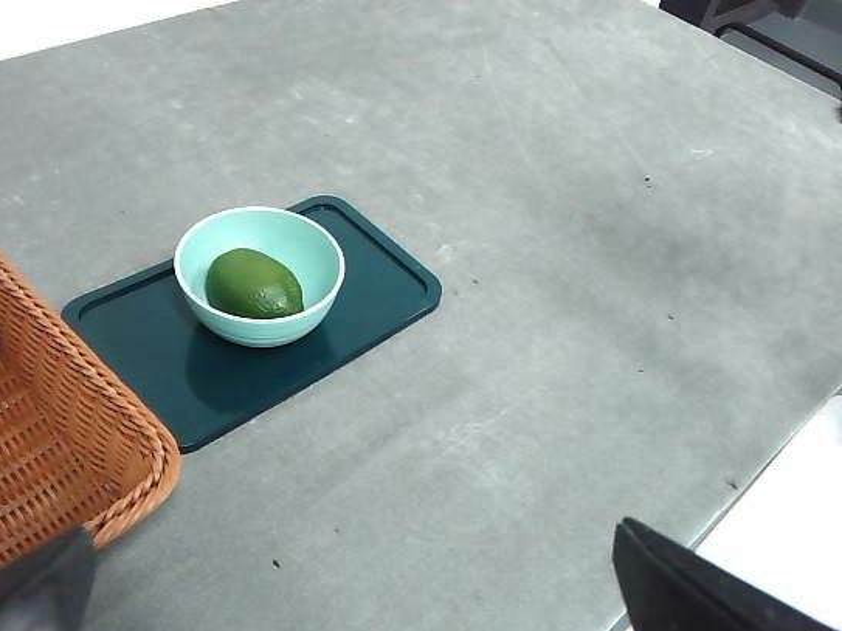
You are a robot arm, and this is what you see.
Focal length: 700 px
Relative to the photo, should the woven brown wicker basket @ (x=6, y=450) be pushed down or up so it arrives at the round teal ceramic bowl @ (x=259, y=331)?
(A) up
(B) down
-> (A)
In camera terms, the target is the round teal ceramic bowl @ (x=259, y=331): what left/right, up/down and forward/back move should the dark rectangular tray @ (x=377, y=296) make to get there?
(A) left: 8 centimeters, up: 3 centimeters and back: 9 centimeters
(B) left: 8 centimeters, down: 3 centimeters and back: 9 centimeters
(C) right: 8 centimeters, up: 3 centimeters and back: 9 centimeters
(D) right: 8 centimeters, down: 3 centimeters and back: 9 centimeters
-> (B)
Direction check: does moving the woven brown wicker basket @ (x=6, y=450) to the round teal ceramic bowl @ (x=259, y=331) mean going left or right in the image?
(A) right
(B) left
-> (A)
